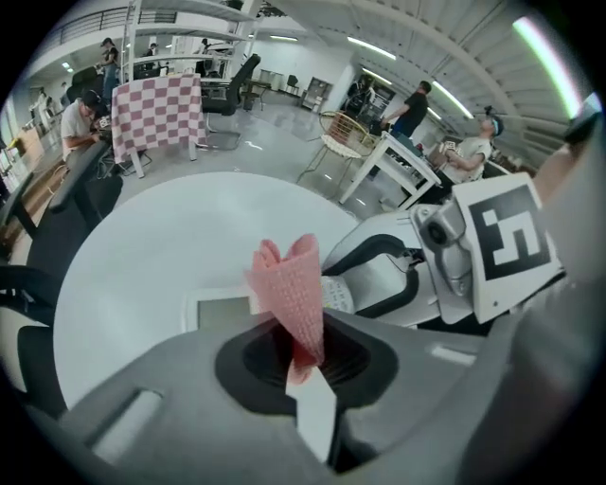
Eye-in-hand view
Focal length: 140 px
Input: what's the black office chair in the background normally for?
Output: It's for sitting on, usually at a desk.
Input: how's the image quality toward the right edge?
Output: Blurry, with strong fisheye distortion
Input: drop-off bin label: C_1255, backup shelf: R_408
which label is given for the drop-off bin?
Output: C_1255
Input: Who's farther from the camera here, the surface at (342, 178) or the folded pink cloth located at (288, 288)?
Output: the surface at (342, 178)
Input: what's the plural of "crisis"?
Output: crises
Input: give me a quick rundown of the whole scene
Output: A gripper holds a piece of pink material above a round white table, with a second gripper carrying a black and white marker on the right. Behind it is a large indoor workspace with desks, chairs and shelving. Several people are sitting or standing around the room.
